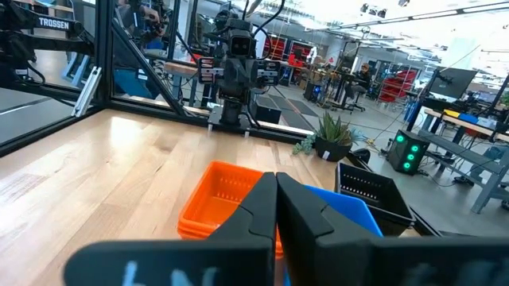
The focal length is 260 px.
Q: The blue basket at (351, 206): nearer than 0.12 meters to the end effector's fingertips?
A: No
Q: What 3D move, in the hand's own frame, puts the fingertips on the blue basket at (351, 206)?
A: Right 0.124 meters, then down 0.154 meters, then forward 0.208 meters
